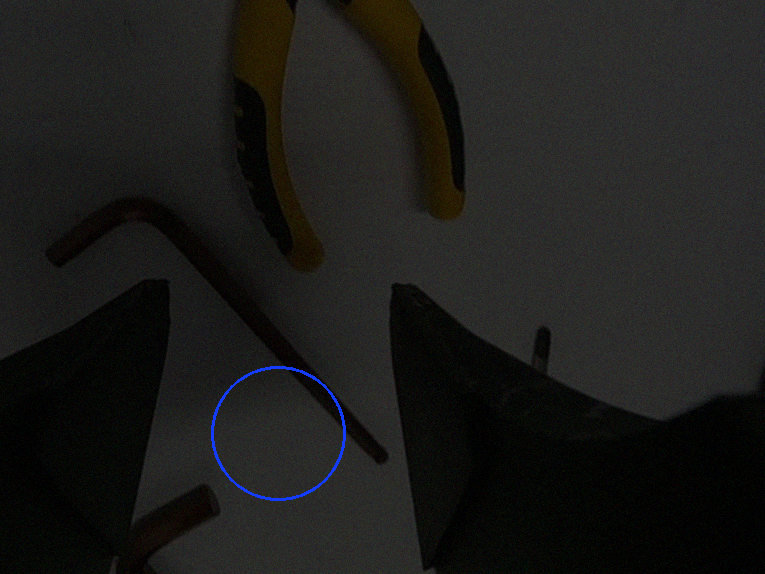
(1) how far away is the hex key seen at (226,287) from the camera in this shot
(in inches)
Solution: 7.6 inches
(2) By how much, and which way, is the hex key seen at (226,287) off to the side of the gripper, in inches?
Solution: left: 0.7 inches
